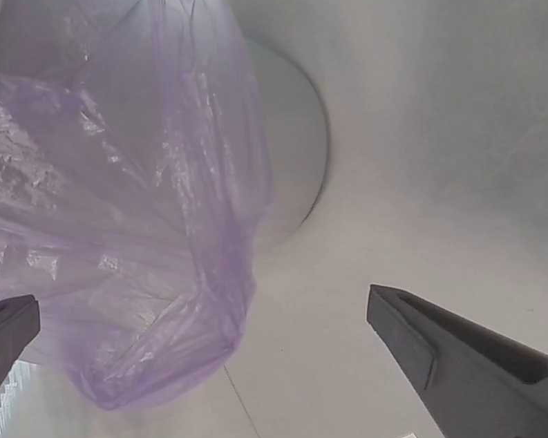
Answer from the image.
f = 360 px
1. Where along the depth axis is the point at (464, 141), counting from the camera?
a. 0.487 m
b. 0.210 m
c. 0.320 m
b.
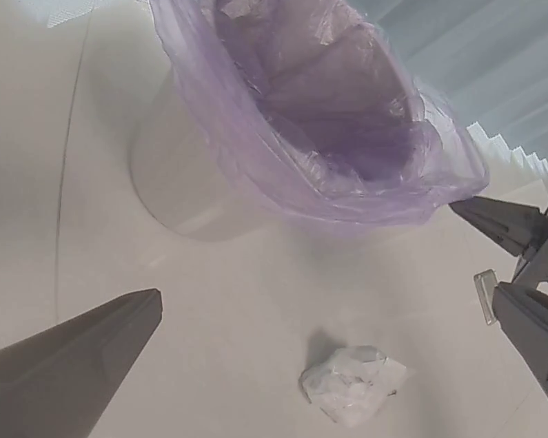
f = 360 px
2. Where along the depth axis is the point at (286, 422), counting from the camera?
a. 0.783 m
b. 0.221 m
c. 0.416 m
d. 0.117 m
c.
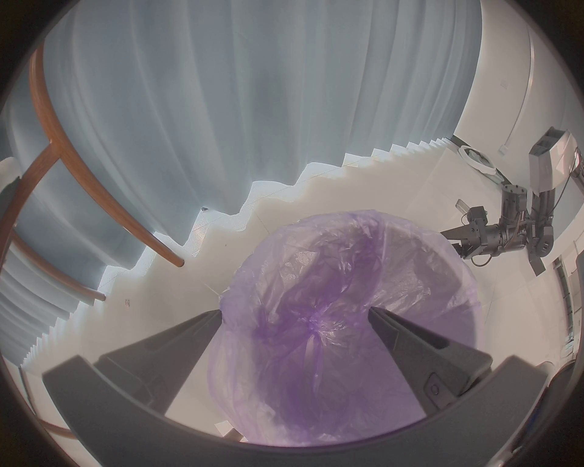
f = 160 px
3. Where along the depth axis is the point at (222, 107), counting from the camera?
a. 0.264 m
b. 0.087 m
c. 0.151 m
a.
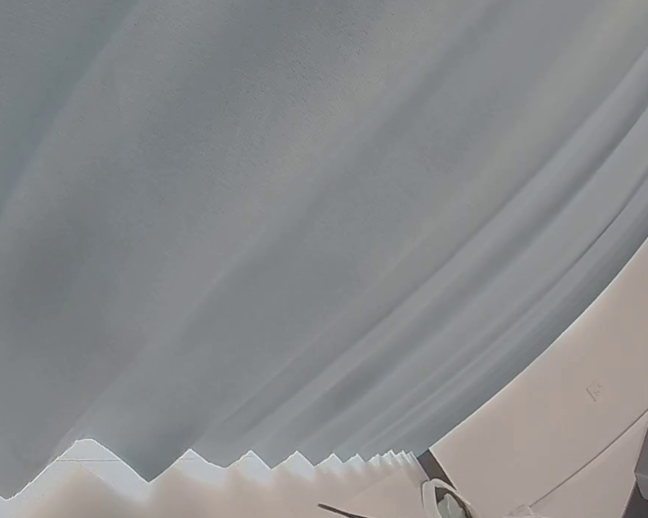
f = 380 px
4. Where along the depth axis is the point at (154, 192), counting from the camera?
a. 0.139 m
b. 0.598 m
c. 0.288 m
c.
